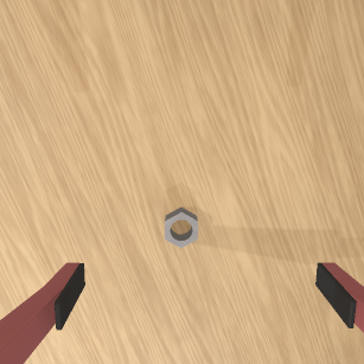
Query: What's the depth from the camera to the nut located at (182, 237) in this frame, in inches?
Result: about 7.5 in
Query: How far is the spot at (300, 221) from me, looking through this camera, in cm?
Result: about 19.6 cm
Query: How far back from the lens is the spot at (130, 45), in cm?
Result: about 16.9 cm
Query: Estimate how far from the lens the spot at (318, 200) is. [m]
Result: about 0.193 m
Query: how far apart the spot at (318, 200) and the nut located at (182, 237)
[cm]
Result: about 8.7 cm
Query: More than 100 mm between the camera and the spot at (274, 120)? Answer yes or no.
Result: yes
